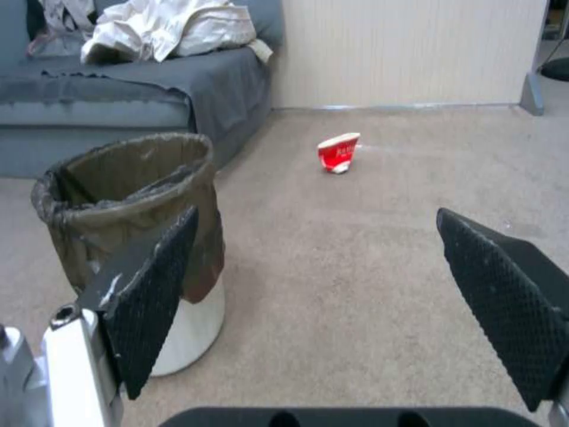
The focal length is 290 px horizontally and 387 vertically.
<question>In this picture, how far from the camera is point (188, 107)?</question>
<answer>~32 inches.</answer>
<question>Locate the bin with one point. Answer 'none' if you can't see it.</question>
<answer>(127, 216)</answer>
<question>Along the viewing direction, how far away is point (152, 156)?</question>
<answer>~21 inches.</answer>
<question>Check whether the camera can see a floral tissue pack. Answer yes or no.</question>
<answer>No.</answer>
